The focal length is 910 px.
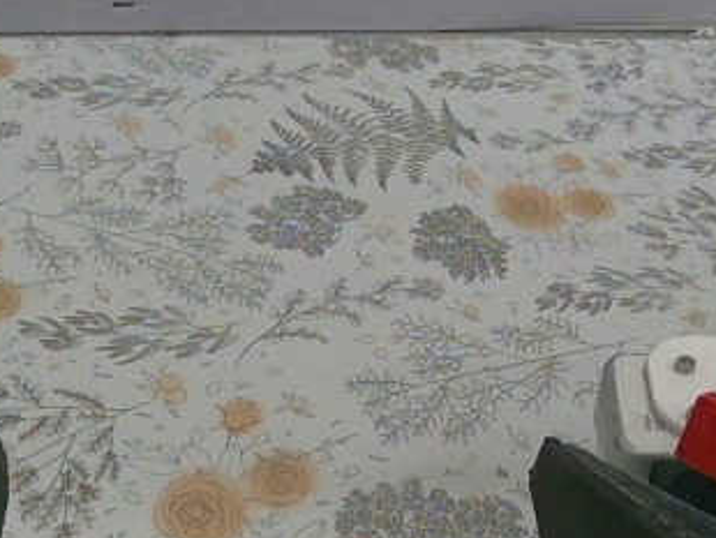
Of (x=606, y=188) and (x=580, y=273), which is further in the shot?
(x=606, y=188)

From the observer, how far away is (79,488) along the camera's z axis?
387 mm

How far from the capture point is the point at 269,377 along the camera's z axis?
1.465ft

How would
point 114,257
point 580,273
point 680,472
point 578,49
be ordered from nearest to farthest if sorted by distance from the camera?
1. point 680,472
2. point 114,257
3. point 580,273
4. point 578,49

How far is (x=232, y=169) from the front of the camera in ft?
1.800

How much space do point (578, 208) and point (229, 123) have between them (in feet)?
0.732

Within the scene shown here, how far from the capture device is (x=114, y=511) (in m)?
0.382

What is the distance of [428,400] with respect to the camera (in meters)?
0.454

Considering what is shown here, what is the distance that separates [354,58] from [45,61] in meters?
0.210

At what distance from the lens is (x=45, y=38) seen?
611 millimetres

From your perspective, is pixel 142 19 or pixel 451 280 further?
pixel 142 19

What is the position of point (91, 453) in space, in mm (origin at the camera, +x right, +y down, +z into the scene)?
(-122, 84, 400)

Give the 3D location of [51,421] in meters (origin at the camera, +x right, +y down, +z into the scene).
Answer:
(-0.143, 0.071, 0.407)

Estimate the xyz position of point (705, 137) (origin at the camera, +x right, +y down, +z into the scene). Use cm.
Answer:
(23.7, -8.9, 65.2)

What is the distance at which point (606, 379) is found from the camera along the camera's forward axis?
0.882 feet

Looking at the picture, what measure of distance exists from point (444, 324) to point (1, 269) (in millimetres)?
237

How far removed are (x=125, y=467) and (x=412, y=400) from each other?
145 mm

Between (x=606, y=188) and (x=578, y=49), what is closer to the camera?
(x=606, y=188)

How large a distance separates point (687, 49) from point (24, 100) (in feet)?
1.612

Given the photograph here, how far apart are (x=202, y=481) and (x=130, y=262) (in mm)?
141

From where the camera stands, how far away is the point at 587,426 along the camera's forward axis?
46.1 centimetres

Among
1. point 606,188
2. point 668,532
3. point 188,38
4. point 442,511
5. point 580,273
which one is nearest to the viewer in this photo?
point 668,532

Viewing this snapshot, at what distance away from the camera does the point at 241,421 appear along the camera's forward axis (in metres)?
0.426
